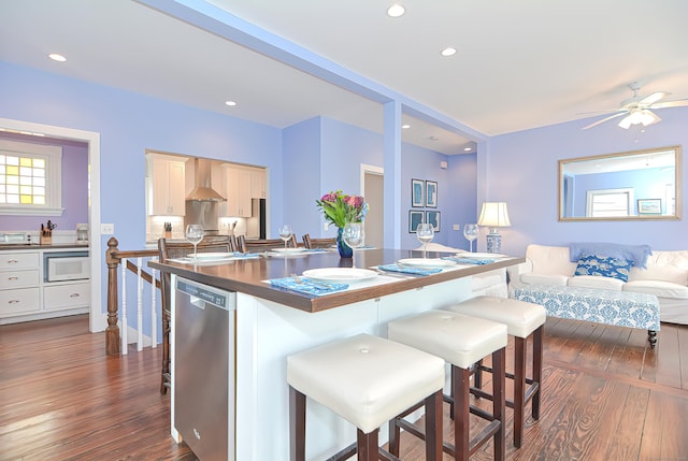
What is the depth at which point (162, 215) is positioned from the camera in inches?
210

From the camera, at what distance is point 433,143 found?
590 centimetres

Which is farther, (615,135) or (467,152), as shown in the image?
(467,152)

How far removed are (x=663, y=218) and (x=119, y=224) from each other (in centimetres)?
628

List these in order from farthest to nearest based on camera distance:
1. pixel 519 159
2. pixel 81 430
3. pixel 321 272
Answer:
pixel 519 159, pixel 81 430, pixel 321 272

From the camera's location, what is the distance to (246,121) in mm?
4566

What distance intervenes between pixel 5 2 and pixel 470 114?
14.7 feet

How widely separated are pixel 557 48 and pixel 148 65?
3.56m

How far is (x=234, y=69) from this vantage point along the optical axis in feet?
10.2

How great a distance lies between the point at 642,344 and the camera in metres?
2.98

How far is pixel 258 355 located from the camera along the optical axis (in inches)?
43.8

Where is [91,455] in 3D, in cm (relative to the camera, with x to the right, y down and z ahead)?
(-115, 103, 151)

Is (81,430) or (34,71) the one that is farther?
(34,71)

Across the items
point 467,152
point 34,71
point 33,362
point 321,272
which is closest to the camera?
point 321,272

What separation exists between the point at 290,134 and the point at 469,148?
3482mm

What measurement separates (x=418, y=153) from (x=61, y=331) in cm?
562

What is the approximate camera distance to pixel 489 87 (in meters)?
3.53

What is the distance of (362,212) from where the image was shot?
1.88 meters

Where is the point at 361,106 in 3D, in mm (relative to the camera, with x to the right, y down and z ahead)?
(220, -1531, 4086)

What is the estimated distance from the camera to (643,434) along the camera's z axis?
1668mm

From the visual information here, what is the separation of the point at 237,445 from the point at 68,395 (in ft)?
5.33

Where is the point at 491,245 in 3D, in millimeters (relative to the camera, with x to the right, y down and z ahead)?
(2208, 225, 4930)

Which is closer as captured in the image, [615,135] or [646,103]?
[646,103]
